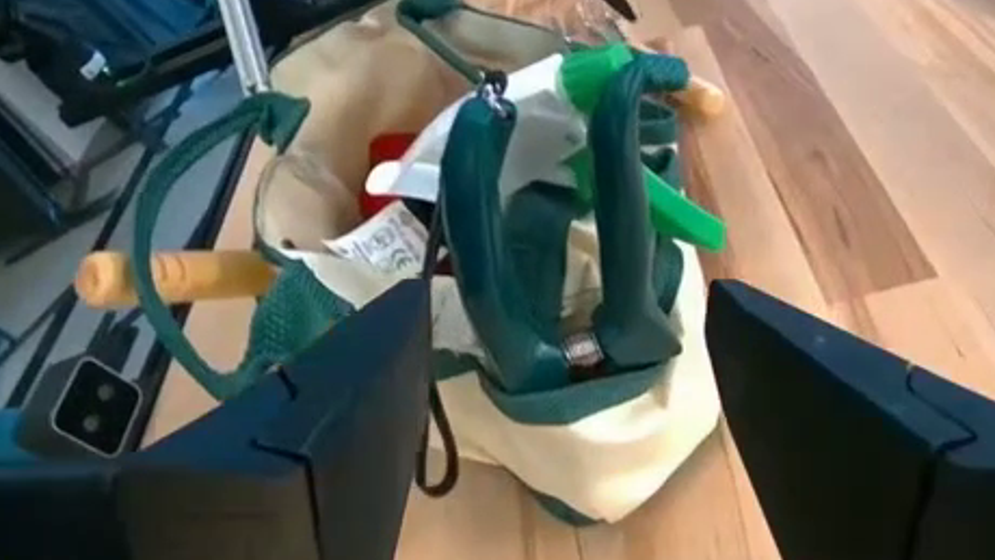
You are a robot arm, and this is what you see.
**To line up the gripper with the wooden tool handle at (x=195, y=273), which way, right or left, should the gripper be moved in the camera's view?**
Left.

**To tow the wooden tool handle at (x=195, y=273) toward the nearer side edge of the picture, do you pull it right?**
No.

